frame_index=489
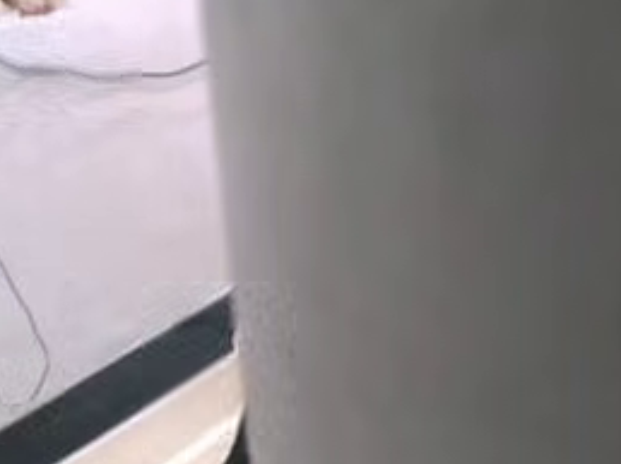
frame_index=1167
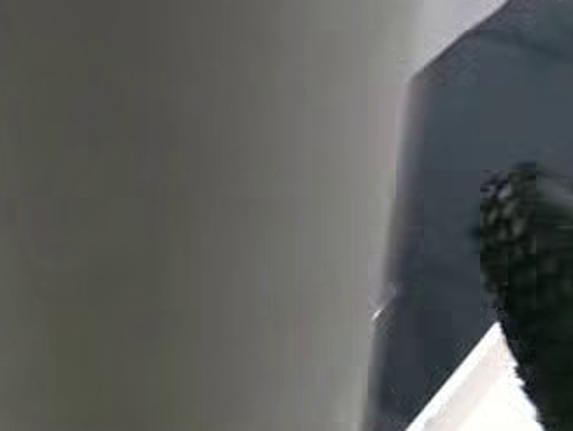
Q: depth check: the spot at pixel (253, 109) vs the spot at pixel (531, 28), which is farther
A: The spot at pixel (531, 28)
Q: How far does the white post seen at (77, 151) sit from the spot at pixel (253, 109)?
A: 0.5 inches
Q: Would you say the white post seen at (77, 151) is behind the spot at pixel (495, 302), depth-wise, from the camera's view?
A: No
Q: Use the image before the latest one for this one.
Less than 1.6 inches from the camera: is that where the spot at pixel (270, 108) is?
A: No
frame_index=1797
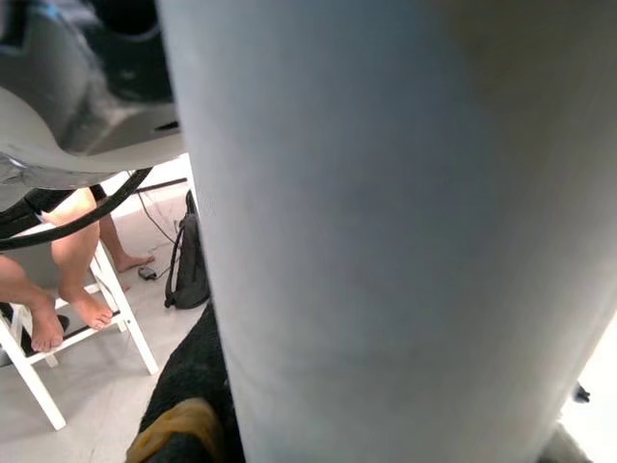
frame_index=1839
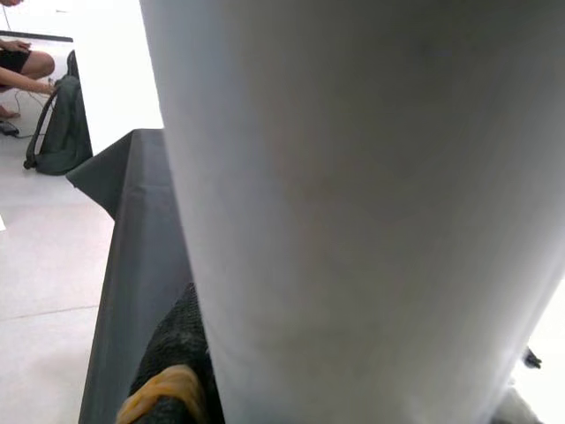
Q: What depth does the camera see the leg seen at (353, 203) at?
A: 1.9 inches
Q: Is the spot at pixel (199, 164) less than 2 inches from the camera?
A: No
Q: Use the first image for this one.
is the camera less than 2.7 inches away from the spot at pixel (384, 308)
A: Yes
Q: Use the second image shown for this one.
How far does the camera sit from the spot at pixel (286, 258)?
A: 2.2 inches
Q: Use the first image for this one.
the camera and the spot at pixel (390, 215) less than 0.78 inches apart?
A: No
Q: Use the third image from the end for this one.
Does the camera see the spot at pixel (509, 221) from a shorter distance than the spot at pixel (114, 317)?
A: No
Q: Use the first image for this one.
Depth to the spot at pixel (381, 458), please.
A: 2.1 inches
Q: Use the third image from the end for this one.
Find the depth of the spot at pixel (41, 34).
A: 1.6 inches
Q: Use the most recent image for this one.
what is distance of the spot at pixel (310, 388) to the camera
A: 2.4 inches
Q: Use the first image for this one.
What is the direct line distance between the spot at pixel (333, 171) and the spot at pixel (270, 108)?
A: 0.2 inches
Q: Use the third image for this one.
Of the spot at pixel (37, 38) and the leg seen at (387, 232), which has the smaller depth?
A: The leg seen at (387, 232)
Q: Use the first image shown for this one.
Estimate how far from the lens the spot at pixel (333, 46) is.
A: 1.9 inches
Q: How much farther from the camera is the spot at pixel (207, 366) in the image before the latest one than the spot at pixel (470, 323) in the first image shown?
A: 0.9 inches
